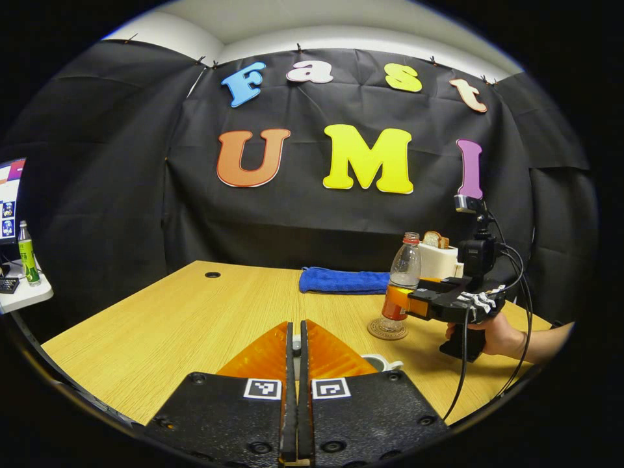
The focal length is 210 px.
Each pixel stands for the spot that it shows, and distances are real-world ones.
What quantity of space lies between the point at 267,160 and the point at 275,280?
53.4 cm

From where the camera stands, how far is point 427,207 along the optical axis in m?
0.722

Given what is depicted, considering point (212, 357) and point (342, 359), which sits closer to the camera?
point (342, 359)

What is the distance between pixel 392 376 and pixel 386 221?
74.3cm

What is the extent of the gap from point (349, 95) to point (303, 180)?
1.683 feet

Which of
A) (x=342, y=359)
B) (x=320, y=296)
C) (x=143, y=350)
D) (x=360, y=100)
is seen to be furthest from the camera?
(x=360, y=100)

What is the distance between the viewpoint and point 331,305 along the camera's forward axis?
1.661 ft

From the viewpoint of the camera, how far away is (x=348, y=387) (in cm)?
6.0

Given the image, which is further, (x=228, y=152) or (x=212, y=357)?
(x=228, y=152)

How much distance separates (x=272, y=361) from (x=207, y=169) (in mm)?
911

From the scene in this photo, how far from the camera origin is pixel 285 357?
0.092m

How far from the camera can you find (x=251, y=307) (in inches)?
17.80

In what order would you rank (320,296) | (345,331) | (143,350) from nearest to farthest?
(143,350) → (345,331) → (320,296)

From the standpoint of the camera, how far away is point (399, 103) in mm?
706

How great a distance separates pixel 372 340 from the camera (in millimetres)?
345

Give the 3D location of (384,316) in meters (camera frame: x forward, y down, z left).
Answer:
(0.368, 0.184, -0.147)

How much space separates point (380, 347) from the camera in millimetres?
321

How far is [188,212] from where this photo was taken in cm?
80.8

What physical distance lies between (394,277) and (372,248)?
434 millimetres

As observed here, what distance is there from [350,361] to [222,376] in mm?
63

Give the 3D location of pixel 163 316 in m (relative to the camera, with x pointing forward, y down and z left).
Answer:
(0.327, 0.199, 0.315)

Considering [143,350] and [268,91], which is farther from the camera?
[268,91]

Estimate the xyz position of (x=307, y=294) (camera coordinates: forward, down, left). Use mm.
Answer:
(569, 194, 11)
